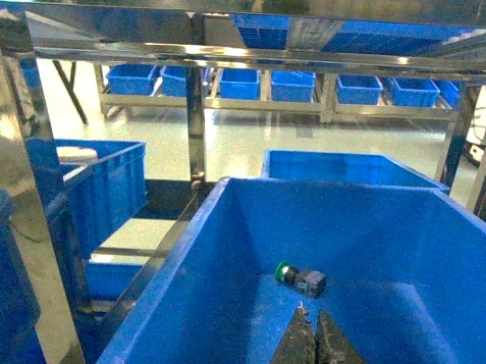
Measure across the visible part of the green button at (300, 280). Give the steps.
Actual size ≈ 8.3 cm
Edge pixels: (275, 274), (324, 286)
Size in the image = √((324 − 275)² + (286 − 274)²) = 50 px
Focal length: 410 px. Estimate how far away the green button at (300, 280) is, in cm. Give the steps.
Distance from the camera = focal length × actual size ÷ size in the image = 410 × 8.3 ÷ 50 = 68.1 cm
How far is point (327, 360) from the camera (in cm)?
8.1
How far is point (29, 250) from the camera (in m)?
0.321
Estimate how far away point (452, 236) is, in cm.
56.0
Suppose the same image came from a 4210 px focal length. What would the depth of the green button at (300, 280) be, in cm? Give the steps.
Distance from the camera = focal length × actual size ÷ size in the image = 4210 × 8.3 ÷ 50 = 698.9 cm
